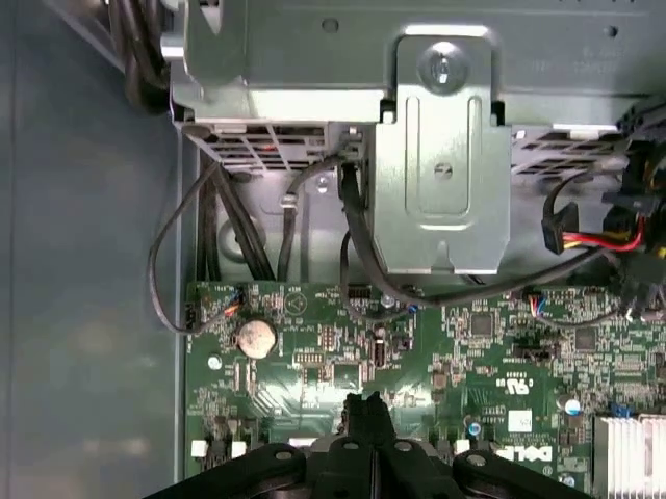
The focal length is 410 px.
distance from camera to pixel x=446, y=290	22.4 centimetres
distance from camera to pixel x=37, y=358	10.7 centimetres
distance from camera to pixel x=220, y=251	24.2 centimetres
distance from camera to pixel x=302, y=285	22.7 centimetres
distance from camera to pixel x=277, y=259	24.2 centimetres
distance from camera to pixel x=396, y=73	14.5 centimetres
